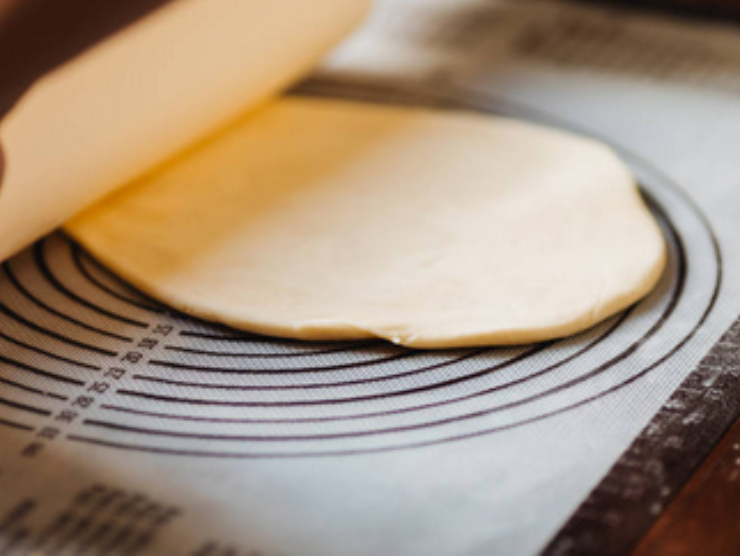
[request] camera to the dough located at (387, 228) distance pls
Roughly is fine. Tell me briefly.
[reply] About 69 cm from the camera.
